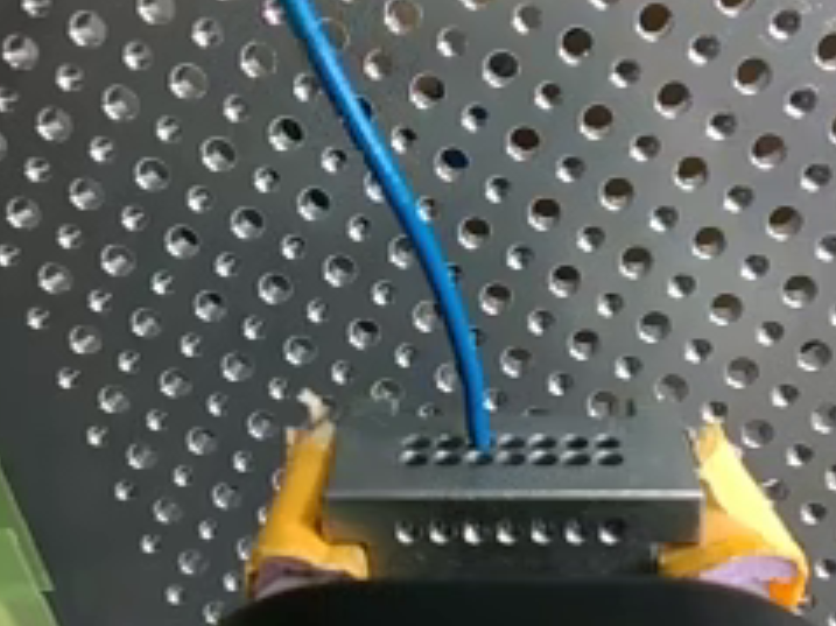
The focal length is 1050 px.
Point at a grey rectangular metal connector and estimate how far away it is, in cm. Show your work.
Pixel: (564, 501)
Endpoints: (327, 493), (701, 500)
Span in pixels = sqrt((701 - 327)^2 + (500 - 493)^2) = 374 px
Real span: about 4.0 cm
Depth = focal length * real span / span in pixels = 1050 * 4.0 / 374 = 11.2 cm
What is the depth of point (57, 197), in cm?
29.3
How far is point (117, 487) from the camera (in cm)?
32.8
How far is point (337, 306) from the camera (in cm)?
29.8
